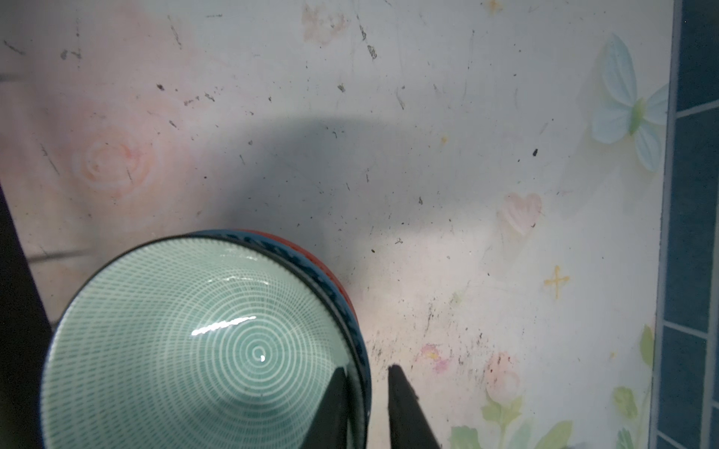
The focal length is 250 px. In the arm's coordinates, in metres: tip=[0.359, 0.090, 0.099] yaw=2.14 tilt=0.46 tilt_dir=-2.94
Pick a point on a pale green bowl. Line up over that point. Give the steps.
Pale green bowl: pixel (195, 341)
Where the gripper would land: (363, 379)
Offset right in the picture ≈ -0.072 m
Offset up in the picture ≈ 0.004 m
Picture right, in the arm's axes = (cos(yaw), sin(yaw)) = (cos(2.14), sin(2.14)) = (-0.539, 0.842)
Picture up, in the arm's axes = (-sin(yaw), cos(yaw)) = (-0.842, -0.539)
Move = offset right * picture right + offset up * picture up = -0.072 * (-0.539, 0.842) + 0.004 * (-0.842, -0.539) = (0.035, -0.063) m
Target = tip + move = (0.359, 0.090) + (0.035, -0.063) = (0.394, 0.027) m
Distance to move = sqrt(0.035^2 + (-0.063)^2) = 0.072 m
Lined up already (within 0.02 m)? 0.072 >= 0.02, so no
